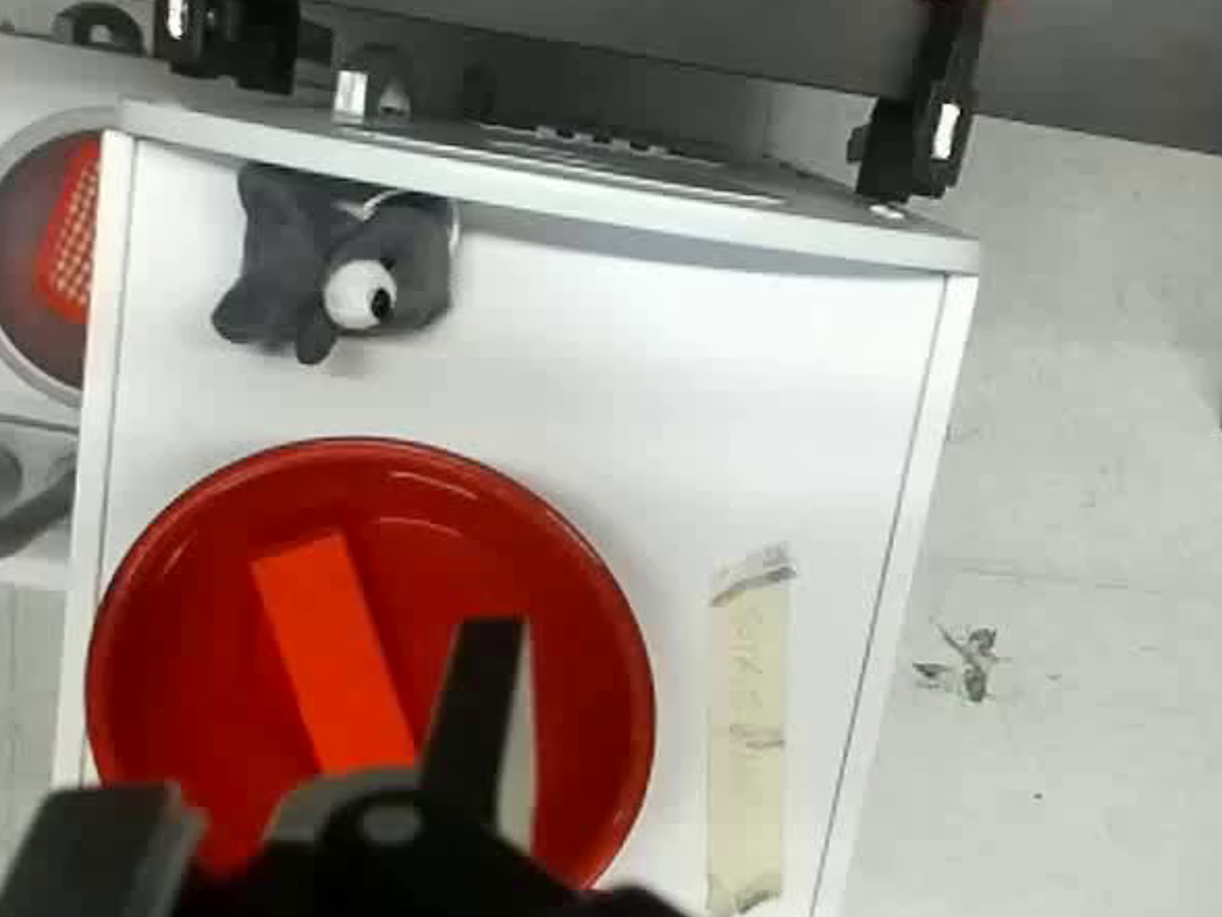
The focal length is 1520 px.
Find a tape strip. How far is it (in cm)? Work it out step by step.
Location: (751, 737)
Edges: (740, 914), (753, 556)
Apparent size = sqrt((753 - 740)^2 + (914 - 556)^2) = 358 px
True size: about 11.8 cm
Distance from the camera = focal length * true size / apparent size = 1520 * 11.8 / 358 = 50.1 cm
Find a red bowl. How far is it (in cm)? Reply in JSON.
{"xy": [483, 537], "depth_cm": 44.8}
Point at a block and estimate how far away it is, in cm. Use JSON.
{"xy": [331, 643], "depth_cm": 44.4}
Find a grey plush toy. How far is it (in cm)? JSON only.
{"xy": [327, 269], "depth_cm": 41.0}
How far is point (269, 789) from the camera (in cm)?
46.1
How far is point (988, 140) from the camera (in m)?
1.25
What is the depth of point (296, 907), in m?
0.11
